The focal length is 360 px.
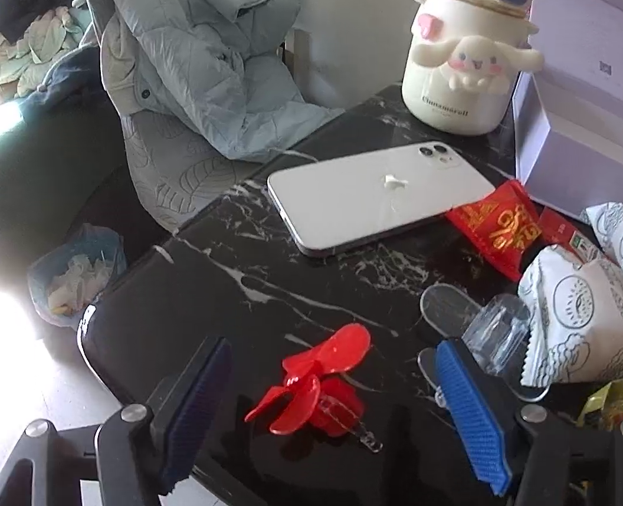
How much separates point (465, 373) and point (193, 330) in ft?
0.392

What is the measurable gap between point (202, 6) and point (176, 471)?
0.778 m

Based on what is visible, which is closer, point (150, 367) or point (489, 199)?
point (150, 367)

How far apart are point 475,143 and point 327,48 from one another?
69.7 centimetres

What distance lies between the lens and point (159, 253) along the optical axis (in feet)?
0.624

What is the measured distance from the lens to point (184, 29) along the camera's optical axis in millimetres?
539

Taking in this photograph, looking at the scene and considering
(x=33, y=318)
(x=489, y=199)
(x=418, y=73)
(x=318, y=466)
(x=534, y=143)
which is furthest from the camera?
(x=33, y=318)

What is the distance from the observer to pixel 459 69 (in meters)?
0.222

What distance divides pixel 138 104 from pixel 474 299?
0.673 metres

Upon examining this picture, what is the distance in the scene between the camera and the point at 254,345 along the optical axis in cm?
15.7

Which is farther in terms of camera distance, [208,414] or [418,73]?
[418,73]

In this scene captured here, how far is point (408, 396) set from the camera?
142mm

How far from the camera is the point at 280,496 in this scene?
114 millimetres

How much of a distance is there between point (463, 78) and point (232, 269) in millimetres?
205

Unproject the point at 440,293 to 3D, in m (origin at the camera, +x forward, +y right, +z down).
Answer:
(0.175, 0.065, 0.021)

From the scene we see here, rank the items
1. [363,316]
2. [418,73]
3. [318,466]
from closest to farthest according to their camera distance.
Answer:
[318,466]
[363,316]
[418,73]

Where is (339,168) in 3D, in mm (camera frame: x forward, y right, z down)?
(232, 18, -55)

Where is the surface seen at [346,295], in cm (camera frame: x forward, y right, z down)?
(17.6, 1.7, 2.1)

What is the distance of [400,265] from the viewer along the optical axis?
0.623 ft

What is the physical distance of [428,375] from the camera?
148mm

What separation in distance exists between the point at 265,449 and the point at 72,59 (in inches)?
35.81

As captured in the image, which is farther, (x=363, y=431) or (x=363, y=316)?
(x=363, y=316)

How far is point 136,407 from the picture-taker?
0.249 ft
